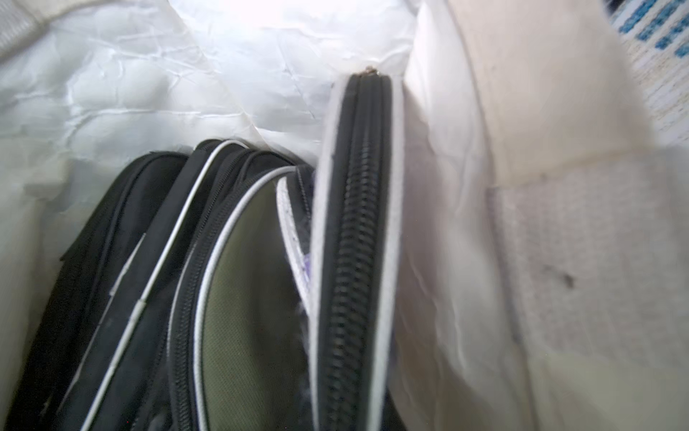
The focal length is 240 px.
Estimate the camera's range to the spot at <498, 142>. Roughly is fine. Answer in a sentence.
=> I'd say 7 cm.
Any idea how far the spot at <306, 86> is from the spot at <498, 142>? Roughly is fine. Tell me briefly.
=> Estimated: 11 cm.
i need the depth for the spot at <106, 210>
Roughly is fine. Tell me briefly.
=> Roughly 16 cm from the viewpoint.
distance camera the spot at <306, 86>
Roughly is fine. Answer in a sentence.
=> The spot at <306, 86> sits about 14 cm away.
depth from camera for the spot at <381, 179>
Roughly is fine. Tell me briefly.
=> Roughly 7 cm.
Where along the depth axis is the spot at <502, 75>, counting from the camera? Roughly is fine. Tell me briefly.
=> 7 cm.
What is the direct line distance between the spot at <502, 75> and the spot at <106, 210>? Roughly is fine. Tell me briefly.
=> Roughly 22 cm.
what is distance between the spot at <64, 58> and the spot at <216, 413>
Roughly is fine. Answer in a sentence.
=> That's roughly 18 cm.
